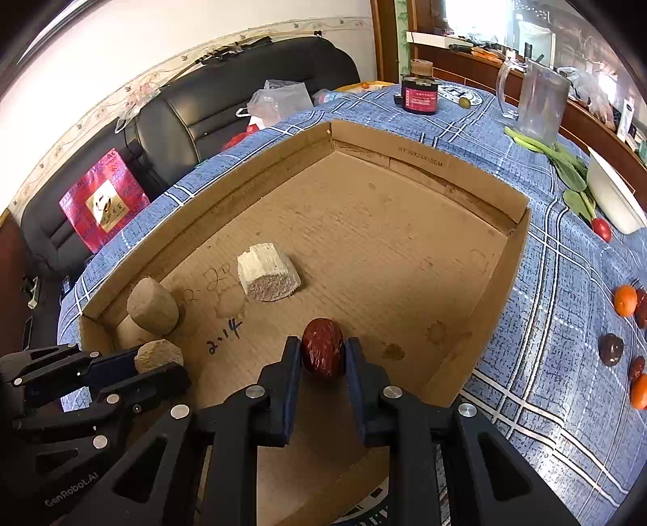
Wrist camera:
**Has point (318,295) got more than 0.32 m of space between it and the camera? Reply YES or NO.**
NO

**Report the depth value at point (316,395). Give it in metres.**
roughly 0.119 m

**Point (307,362) is how far from the camera, in metres?**
roughly 0.115 m

